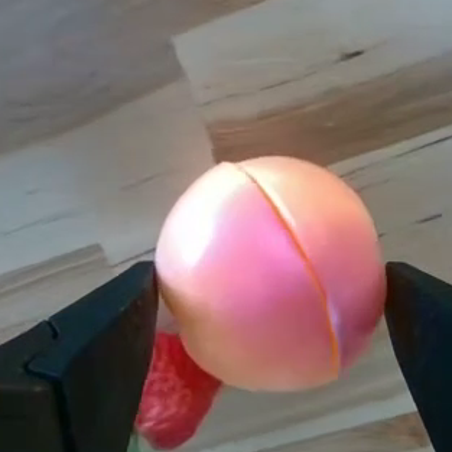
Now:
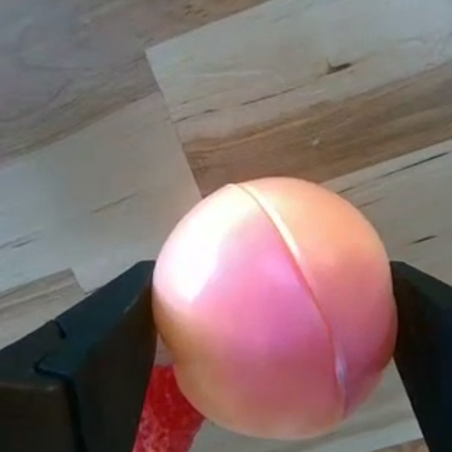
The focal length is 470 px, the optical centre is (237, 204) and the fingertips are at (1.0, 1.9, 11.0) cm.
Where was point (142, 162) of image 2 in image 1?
[168, 143]
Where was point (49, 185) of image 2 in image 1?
[82, 164]
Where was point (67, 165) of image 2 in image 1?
[98, 145]
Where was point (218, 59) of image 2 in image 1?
[240, 48]
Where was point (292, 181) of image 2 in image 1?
[288, 160]
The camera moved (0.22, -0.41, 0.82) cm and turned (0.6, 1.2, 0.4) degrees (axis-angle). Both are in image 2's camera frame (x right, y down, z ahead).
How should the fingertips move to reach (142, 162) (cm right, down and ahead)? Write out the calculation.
In image 1: (168, 143)
Lens distortion: small
Corrected for the turn = (168, 143) rotated by (-0.6, -1.2, -0.4) degrees = (158, 148)
Shift in x = 158 - 142 = 16 px
Pixels from centre = 158 - 237 = -79 px
Depth = (focal length * move right - pixels from centre * move ahead) / shift = (470 * 0.22 - (-79) * 0.82) / 16 = (103.4 - (-64.78)) / 16 = 168.18 / 16 = 10.5 cm
Right of the camera = (x - centre x) * depth / focal length = (142 - 237) * 10.5 / 470 = -2.1 cm
Down from the camera = (y - centre y) * depth / focal length = (162 - 204) * 10.5 / 470 = -0.9 cm
From the fingertips = (right, down, depth) - fingertips = (-2.1, -0.9, 10.5) - (1.0, 1.9, 11.0) = (-3.1, -2.8, -0.5) cm
Would closing now pinch that exact spot? no
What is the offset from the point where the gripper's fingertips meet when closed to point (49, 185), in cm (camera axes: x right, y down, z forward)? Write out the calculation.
In image 1: (82, 164)
Lens distortion: small
Corrected for the turn = (82, 164) rotated by (-0.6, -1.2, -0.4) degrees = (71, 170)
Shift in x = 71 - 49 = 22 px
Pixels from centre = 71 - 237 = -166 px
Depth = (focal length * move right - pixels from centre * move ahead) / shift = (470 * 0.22 - (-166) * 0.82) / 22 = (103.4 - (-136.12)) / 22 = 239.52 / 22 = 10.9 cm
Right of the camera = (x - centre x) * depth / focal length = (49 - 237) * 10.9 / 470 = -4.4 cm
Down from the camera = (y - centre y) * depth / focal length = (185 - 204) * 10.9 / 470 = -0.4 cm
From the fingertips = (right, down, depth) - fingertips = (-4.4, -0.4, 10.9) - (1.0, 1.9, 11.0) = (-5.4, -2.3, -0.1) cm
Would closing now pinch that exact spot? no
